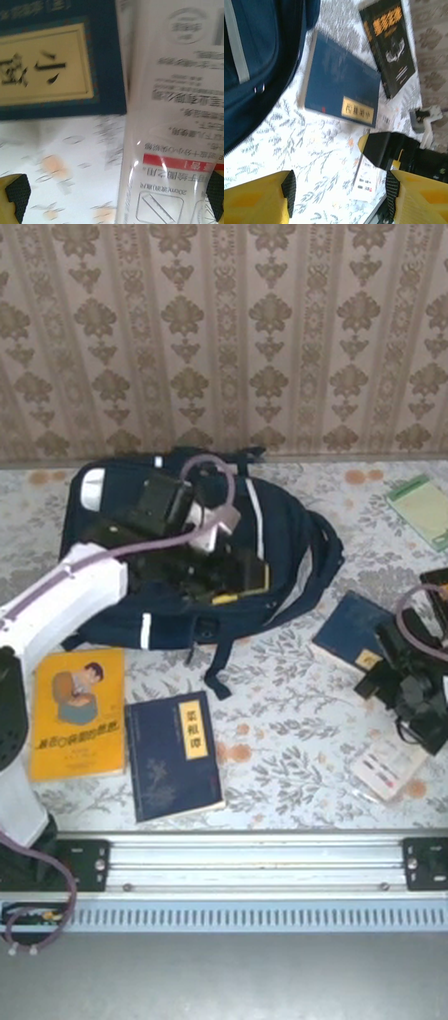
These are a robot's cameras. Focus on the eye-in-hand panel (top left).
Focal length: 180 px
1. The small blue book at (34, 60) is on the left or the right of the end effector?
left
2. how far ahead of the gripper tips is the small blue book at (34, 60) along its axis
1.4 centimeters
